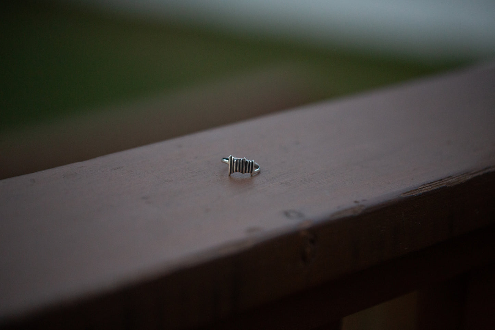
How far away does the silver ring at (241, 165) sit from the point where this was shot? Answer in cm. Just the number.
36.6
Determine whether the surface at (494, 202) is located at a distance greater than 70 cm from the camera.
No.
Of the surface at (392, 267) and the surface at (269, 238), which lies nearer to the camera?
surface at (269, 238)
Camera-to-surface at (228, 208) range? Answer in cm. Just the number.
32.5
